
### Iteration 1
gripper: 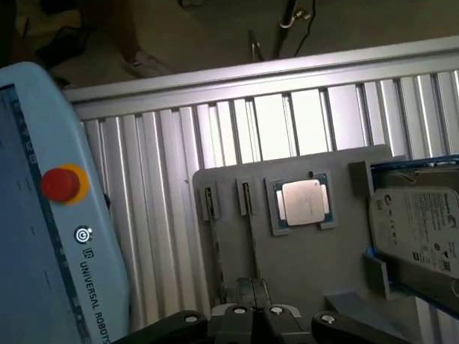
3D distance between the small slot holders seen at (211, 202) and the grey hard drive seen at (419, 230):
17.3 cm

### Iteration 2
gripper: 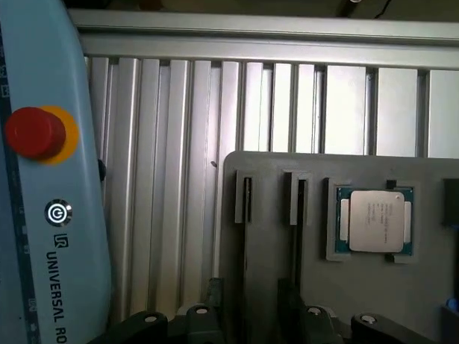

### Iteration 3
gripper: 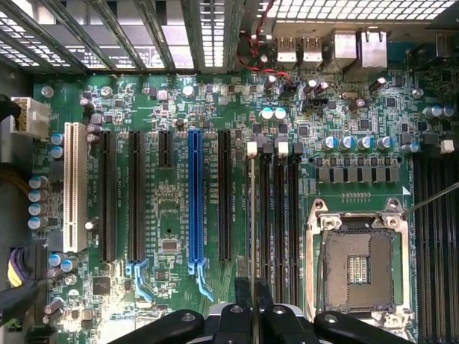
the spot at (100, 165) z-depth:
20.1 cm

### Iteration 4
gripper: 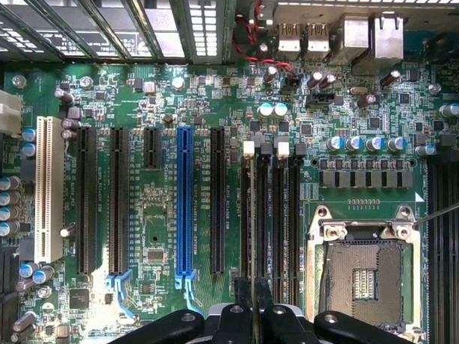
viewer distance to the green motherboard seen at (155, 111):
18.9 cm

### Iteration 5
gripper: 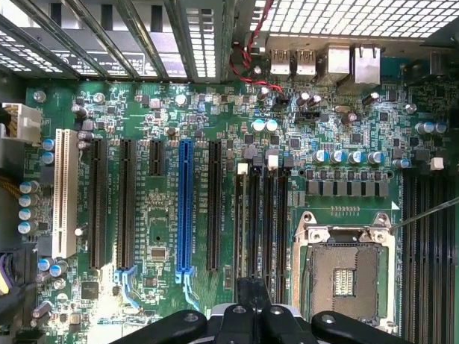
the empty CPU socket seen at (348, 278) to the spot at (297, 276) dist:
3.8 cm
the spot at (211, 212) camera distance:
20.9 cm
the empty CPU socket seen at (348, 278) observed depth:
21.3 cm
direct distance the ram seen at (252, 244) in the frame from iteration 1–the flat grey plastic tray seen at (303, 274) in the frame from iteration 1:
6.0 cm
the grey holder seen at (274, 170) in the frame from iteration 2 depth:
21.5 cm
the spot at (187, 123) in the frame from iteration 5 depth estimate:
21.2 cm
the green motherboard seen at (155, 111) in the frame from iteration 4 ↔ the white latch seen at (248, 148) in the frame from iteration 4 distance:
6.7 cm
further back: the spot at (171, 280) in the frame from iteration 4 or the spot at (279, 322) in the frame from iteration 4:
the spot at (171, 280) in the frame from iteration 4
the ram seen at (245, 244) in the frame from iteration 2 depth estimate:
19.5 cm
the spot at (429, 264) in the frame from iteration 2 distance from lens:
21.1 cm
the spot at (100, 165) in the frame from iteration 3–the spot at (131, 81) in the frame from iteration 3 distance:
6.4 cm
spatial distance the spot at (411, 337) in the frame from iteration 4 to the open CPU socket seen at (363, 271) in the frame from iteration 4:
5.3 cm
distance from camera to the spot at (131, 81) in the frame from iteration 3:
21.1 cm
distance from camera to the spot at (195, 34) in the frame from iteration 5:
14.1 cm
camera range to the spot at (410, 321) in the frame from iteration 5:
21.5 cm
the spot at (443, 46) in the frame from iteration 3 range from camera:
19.8 cm
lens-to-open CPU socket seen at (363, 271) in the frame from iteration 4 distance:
19.0 cm
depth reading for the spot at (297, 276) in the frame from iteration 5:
21.1 cm
